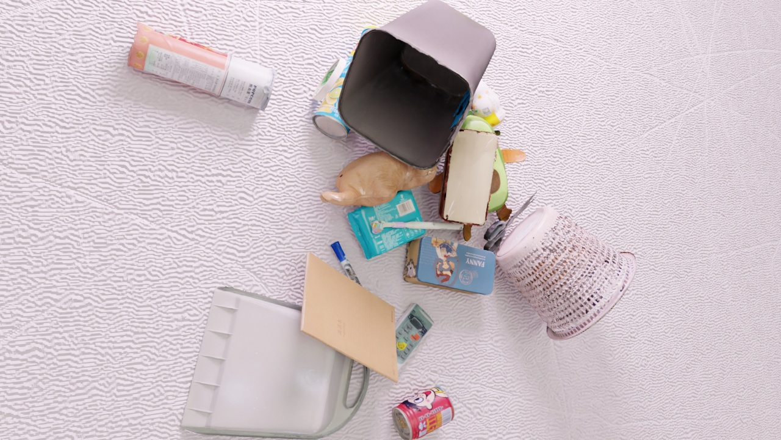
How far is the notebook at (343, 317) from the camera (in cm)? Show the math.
Edges: (309, 253), (396, 381)
Real span parallel to the image plane ~ 24.9 cm
Span in pixels = sqrt((396 - 309)**2 + (381 - 253)**2) = 155 px
Focal length ~ 560 px
Depth = focal length * real span / span in pixels = 560 * 24.9 / 155 = 90.0 cm
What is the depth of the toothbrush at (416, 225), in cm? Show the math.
Edges: (371, 227), (462, 227)
Real span parallel to the image plane ~ 16.4 cm
Span in pixels = 462 - 371 = 91 px
Depth = focal length * real span / span in pixels = 560 * 16.4 / 91 = 100.9 cm
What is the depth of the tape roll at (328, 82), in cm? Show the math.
Edges: (344, 58), (316, 100)
Real span parallel to the image plane ~ 8.8 cm
Span in pixels = sqrt((344 - 316)**2 + (100 - 58)**2) = 50 px
Depth = focal length * real span / span in pixels = 560 * 8.8 / 50 = 98.6 cm
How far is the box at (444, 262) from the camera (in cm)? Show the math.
Edges: (406, 256), (494, 273)
Real span parallel to the image plane ~ 17.0 cm
Span in pixels = sqrt((494 - 406)**2 + (273 - 256)**2) = 90 px
Depth = focal length * real span / span in pixels = 560 * 17.0 / 90 = 105.8 cm
